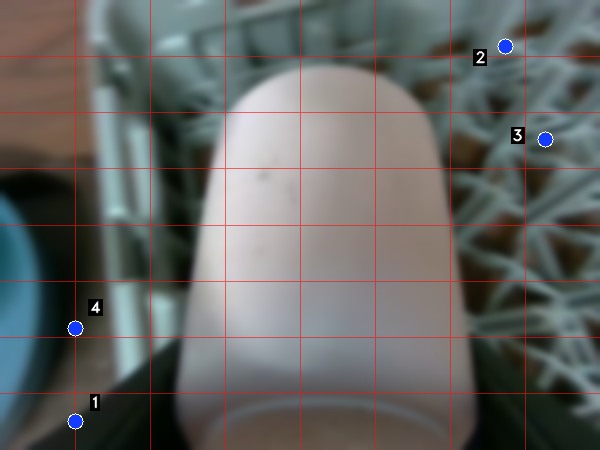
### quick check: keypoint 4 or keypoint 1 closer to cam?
keypoint 1

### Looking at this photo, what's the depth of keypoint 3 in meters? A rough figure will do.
0.25

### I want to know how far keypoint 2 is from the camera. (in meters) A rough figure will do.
0.27

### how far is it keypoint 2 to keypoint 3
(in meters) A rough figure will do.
0.08

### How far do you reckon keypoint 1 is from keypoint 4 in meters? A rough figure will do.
0.22

